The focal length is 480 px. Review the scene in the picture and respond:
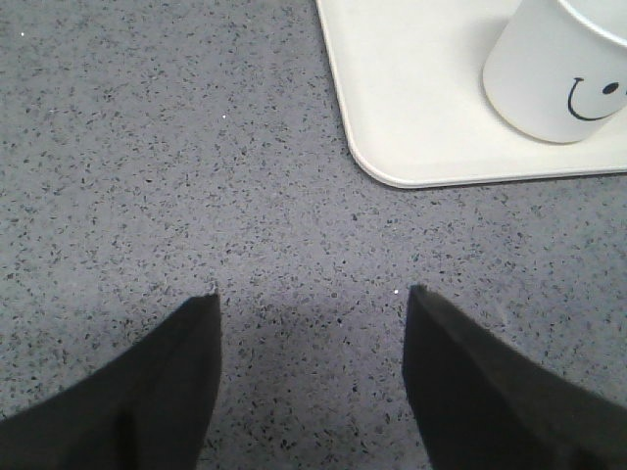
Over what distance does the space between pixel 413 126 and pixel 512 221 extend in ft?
0.271

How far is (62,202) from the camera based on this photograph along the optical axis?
248mm

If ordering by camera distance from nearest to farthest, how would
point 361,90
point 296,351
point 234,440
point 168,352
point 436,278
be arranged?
point 168,352
point 234,440
point 296,351
point 436,278
point 361,90

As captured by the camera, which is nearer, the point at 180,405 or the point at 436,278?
the point at 180,405

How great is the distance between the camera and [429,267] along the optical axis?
0.863 ft

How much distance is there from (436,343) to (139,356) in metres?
0.057

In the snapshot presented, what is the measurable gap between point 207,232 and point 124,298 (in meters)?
0.051

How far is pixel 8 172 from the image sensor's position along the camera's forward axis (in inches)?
9.88

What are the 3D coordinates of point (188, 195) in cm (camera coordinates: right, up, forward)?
(-6.8, 1.0, 26.0)

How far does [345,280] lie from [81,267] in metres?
0.131

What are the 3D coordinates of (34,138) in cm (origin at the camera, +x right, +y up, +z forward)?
(-15.1, 4.0, 26.2)

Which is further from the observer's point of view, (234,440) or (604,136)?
(604,136)

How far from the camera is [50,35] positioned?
29.4 cm

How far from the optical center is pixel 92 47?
0.294 metres

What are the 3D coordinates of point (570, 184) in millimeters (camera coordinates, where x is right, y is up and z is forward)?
(160, 18, 302)

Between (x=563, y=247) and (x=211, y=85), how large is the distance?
0.756 feet

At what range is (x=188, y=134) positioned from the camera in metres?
0.277

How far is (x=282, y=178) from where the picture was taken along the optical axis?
0.899 feet

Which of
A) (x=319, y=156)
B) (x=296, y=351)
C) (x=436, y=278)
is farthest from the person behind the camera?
(x=319, y=156)

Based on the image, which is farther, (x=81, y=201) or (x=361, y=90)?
(x=361, y=90)

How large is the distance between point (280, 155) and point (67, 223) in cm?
11.8

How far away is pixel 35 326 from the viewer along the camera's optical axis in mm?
220

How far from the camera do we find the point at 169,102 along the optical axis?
285mm
